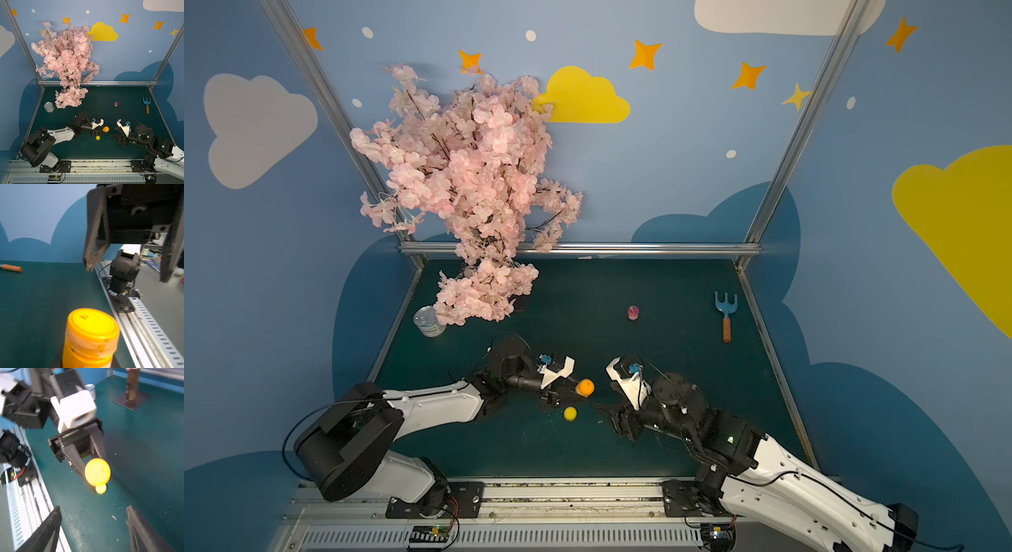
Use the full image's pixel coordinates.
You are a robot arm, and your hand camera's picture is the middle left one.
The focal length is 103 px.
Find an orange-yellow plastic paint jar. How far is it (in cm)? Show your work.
Position in the image: (86, 356)
Edges: (65, 337), (117, 342)
Size in the image = sqrt((117 - 65)^2 + (342 - 337)^2) = 52 px
Actual size: about 3.2 cm
Depth = focal length * actual size / size in the image = 103 * 3.2 / 52 = 6.3 cm
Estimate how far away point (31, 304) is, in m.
0.325
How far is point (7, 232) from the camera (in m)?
0.490
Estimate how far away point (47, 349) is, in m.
0.232
